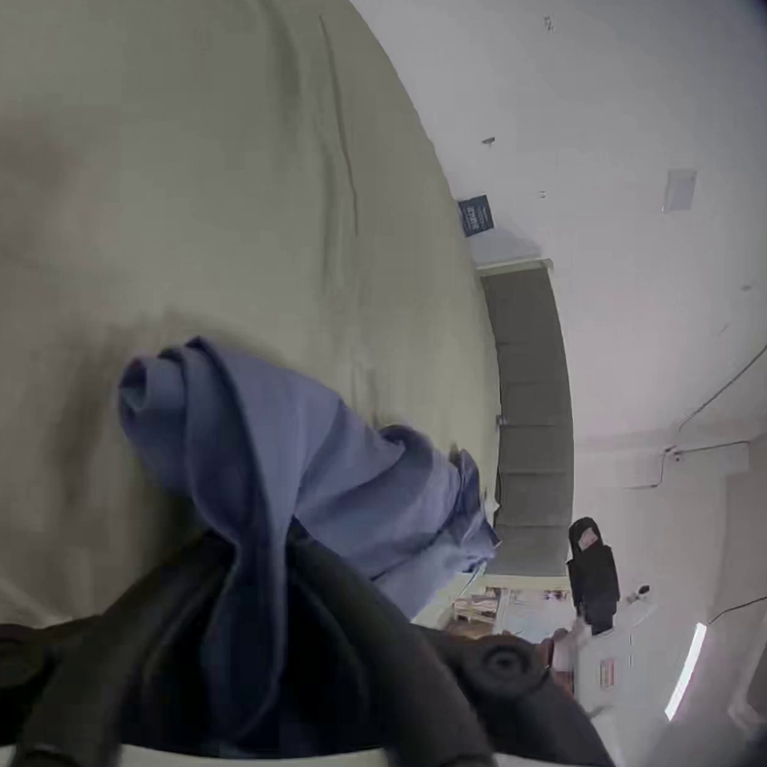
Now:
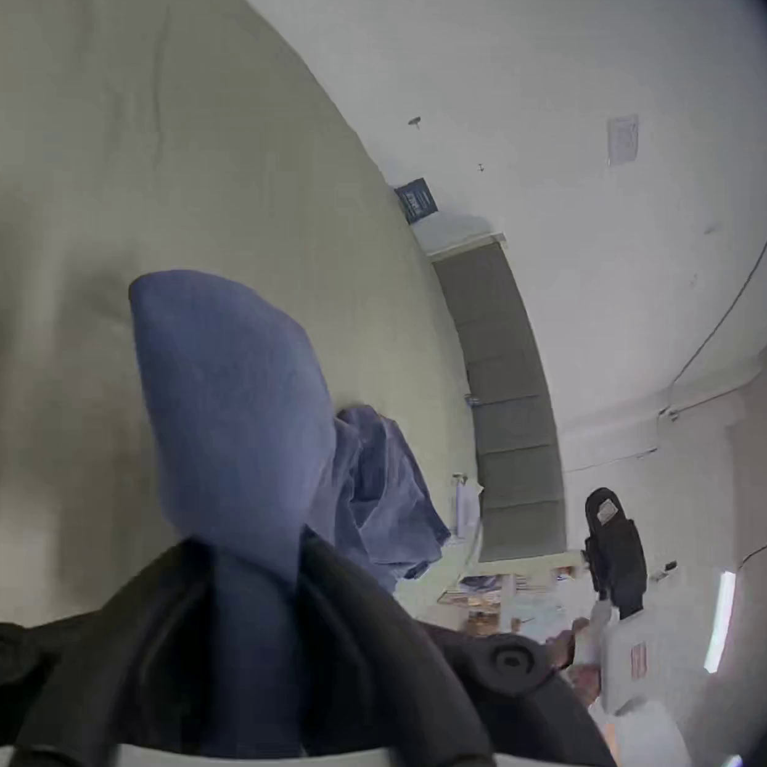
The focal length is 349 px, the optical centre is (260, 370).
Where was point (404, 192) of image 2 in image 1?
[466, 206]
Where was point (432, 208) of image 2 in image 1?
[489, 225]
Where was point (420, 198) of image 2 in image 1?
[479, 214]
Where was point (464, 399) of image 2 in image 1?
[495, 419]
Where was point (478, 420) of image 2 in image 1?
[502, 440]
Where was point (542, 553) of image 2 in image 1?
[538, 574]
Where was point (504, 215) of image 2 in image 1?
[555, 242]
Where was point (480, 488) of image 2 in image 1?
[496, 505]
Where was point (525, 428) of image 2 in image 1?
[543, 454]
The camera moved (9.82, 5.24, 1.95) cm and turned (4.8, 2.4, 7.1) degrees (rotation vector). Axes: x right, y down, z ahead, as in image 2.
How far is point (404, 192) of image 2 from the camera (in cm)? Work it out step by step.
Same point in image 1: (466, 206)
Lens distortion: too large to triangulate
Estimated depth ≈ 106.5 cm
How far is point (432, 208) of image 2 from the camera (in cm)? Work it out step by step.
Same point in image 1: (489, 225)
Lens distortion: too large to triangulate
Estimated depth ≈ 111.1 cm
